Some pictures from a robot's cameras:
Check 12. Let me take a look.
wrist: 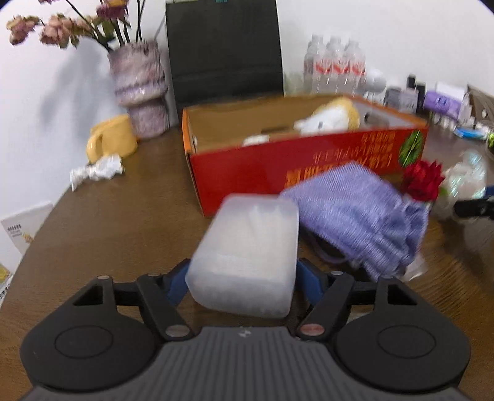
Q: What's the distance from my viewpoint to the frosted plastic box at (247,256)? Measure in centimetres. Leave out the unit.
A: 13.2
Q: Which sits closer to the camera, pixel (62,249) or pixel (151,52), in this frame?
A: pixel (62,249)
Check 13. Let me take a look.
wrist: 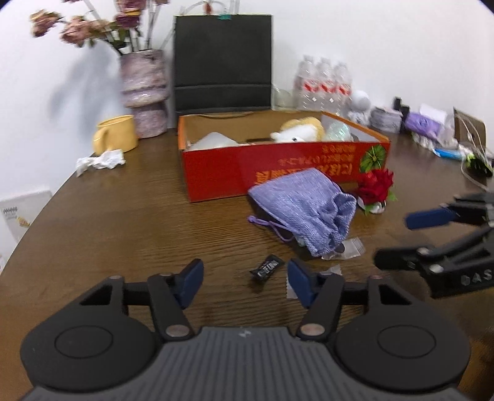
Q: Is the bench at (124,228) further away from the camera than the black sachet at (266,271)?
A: yes
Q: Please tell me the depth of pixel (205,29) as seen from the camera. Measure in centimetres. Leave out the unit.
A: 44.6
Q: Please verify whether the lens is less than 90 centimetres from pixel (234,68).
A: yes
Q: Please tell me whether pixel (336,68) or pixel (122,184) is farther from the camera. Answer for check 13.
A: pixel (336,68)
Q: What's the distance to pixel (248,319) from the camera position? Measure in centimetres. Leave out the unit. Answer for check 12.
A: 14.0
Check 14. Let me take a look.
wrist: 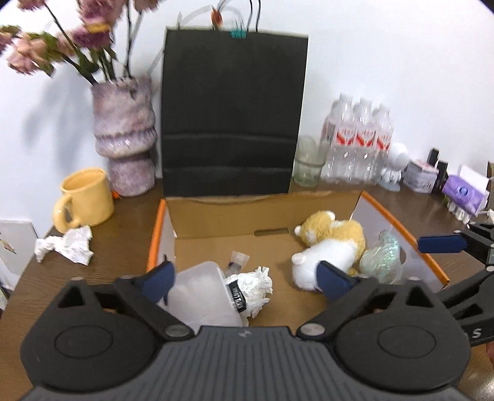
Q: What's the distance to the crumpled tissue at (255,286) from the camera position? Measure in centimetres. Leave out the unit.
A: 24.6
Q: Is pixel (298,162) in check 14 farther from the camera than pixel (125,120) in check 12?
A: yes
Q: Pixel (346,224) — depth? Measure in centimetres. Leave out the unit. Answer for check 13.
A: 18.4
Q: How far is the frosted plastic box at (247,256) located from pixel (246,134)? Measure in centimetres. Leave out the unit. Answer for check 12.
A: 33.6
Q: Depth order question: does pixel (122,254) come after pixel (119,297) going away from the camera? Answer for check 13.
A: yes
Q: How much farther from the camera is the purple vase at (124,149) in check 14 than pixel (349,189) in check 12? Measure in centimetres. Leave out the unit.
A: 17.7
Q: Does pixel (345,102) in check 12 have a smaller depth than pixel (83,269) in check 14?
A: no
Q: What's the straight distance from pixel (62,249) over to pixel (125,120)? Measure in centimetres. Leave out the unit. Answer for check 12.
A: 30.1
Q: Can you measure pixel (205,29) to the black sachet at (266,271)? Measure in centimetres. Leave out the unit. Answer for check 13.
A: 57.4
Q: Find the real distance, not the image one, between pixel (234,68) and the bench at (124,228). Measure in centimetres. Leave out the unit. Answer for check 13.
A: 47.4
